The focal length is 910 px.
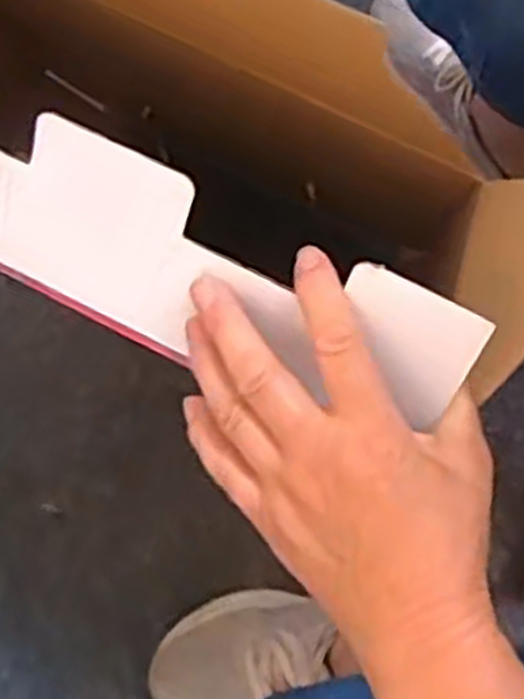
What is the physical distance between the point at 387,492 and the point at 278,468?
44 millimetres

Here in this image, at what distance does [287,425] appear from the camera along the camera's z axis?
0.365 metres

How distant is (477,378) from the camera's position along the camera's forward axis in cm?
38.4

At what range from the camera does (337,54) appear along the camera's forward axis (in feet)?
1.191

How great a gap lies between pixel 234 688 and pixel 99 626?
0.144 metres

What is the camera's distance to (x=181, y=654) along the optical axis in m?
0.747

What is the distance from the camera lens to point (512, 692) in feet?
1.132

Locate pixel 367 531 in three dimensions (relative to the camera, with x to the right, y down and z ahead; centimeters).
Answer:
(4.0, 6.5, 35.4)

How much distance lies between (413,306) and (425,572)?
0.096 metres

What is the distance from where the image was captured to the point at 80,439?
0.775 meters

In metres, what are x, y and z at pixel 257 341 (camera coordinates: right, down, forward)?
(-0.001, -0.005, 0.368)

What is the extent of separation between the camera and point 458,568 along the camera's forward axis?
354 mm

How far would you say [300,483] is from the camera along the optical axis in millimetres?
365

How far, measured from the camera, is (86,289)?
16.56 inches

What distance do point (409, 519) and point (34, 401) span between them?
49.1 centimetres

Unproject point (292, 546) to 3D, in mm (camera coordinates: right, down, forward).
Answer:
(13, 72, 371)

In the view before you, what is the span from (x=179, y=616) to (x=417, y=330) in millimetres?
480
